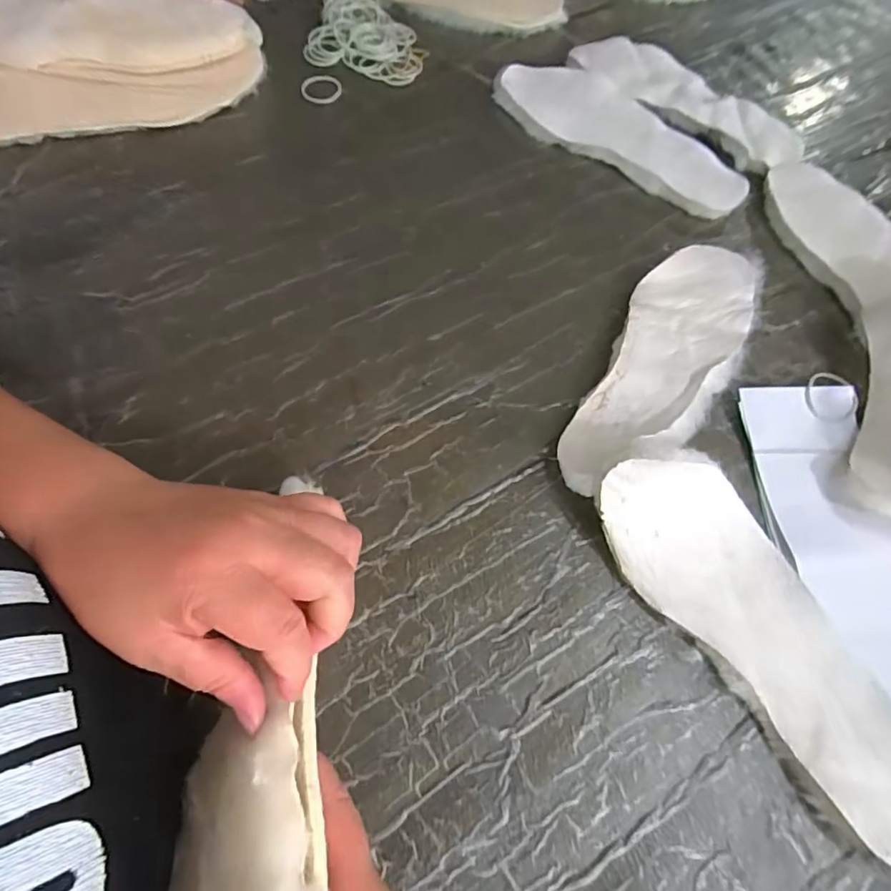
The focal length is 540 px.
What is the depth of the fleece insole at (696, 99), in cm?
57.6
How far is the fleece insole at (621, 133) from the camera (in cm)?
54.6
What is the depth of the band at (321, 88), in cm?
56.5
